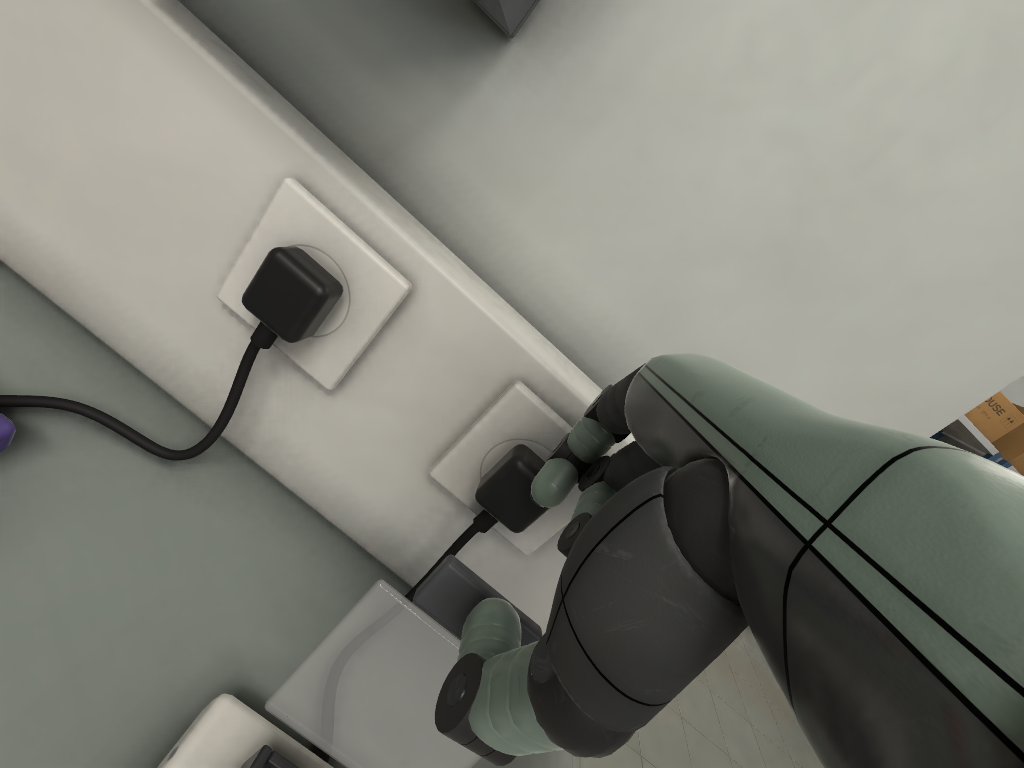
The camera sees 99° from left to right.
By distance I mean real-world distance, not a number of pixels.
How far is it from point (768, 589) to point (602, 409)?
12.4 centimetres

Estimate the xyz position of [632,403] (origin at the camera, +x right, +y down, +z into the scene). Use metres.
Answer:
(0.037, 0.006, 0.134)

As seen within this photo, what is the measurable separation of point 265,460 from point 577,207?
262mm

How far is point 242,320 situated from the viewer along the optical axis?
10.30 inches

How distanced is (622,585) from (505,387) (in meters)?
0.171

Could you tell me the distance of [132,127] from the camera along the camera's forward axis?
0.769ft

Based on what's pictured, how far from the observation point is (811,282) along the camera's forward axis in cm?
26.6

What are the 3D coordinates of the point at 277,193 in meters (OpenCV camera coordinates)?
(-0.122, -0.099, 0.226)

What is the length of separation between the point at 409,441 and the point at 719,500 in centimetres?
21.7

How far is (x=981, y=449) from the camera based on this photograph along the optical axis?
100.21 inches

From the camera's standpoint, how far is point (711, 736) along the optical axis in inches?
75.72

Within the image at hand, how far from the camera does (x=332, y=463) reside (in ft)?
0.937

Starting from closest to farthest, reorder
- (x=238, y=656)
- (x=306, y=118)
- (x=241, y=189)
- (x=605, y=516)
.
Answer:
(x=605, y=516) → (x=238, y=656) → (x=241, y=189) → (x=306, y=118)

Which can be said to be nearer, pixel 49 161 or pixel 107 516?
pixel 107 516

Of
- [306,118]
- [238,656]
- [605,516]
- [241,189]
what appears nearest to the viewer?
[605,516]

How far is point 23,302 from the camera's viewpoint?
266mm

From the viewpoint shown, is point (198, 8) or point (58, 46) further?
point (198, 8)

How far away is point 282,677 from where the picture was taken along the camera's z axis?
8.66 inches

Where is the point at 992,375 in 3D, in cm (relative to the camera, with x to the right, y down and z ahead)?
(29.6, -0.5, 26.9)

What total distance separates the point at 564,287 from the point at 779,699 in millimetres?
3486

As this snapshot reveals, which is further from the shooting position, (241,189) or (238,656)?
(241,189)

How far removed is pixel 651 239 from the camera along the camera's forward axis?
0.271 meters

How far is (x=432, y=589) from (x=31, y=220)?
325 mm
